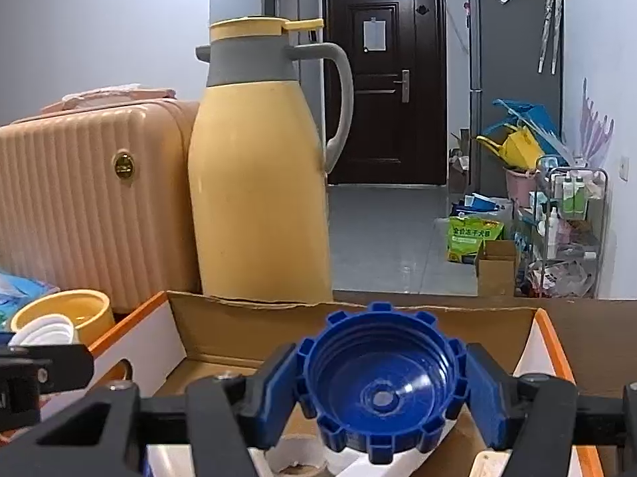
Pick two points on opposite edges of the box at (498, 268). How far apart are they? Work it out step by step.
Real span ≈ 17.7 cm
Opposite edges: (475, 268), (516, 268)
Span in the image = 516 - 475 = 41 px
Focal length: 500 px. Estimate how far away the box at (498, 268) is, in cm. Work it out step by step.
Distance from the camera = focal length × real span / span in the image = 500 × 17.7 / 41 = 215.9 cm
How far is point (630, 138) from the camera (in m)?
1.600
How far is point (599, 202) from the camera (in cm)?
185.8
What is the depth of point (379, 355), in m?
0.145
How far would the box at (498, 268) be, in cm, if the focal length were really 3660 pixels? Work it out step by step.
Distance from the camera = focal length × real span / span in the image = 3660 × 17.7 / 41 = 1580.0 cm
